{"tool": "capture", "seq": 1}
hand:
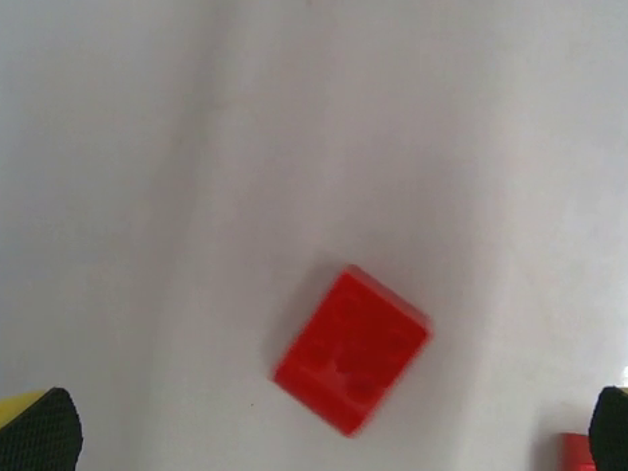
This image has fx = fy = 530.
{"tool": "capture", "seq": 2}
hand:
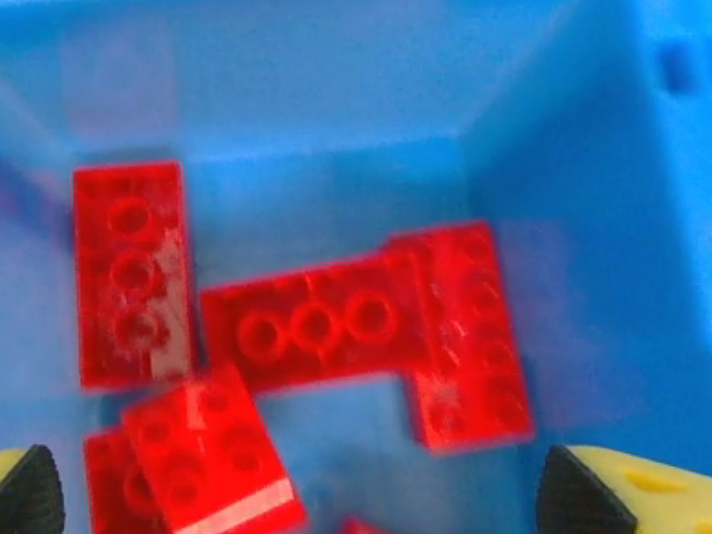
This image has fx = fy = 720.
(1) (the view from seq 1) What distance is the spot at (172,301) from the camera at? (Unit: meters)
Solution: Around 0.188 metres.
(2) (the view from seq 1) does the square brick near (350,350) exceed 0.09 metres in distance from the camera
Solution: Yes.
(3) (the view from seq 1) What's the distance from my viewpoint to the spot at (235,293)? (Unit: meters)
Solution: Around 0.183 metres.
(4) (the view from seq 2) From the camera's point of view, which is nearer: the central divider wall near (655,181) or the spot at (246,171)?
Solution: The central divider wall near (655,181).
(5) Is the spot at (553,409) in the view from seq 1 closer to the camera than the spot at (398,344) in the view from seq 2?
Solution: Yes.
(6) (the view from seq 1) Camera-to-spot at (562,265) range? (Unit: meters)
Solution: Around 0.160 metres.
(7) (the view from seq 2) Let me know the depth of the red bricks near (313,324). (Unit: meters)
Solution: Around 0.206 metres.
